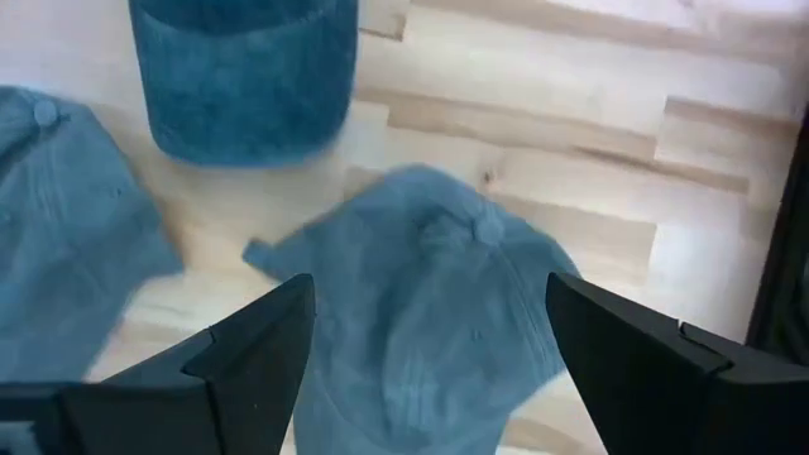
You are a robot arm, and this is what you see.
A hand reaching in from which edge of the photo is less likely to knock the grey hat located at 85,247, right or left?
Options: right | left
right

Could a small rightward step, from the camera's view, help line the gripper up with the grey hat?
Options: yes | no
no

If an object sitting exactly at the photo's centre swapped places with the top button located at 46,114, which way would that object move, left or right?
Options: right | left
left

Turning the photo upside down by spinning it 180 degrees, on which side would the top button located at 46,114 appear, right or left?
Options: right | left
right

If you scatter-plot the objects' pixel coordinates on matplotlib's default y-up axes without inverting them, which of the top button located at 46,114 or the grey hat is plotted lower?
Options: the top button | the grey hat
the top button

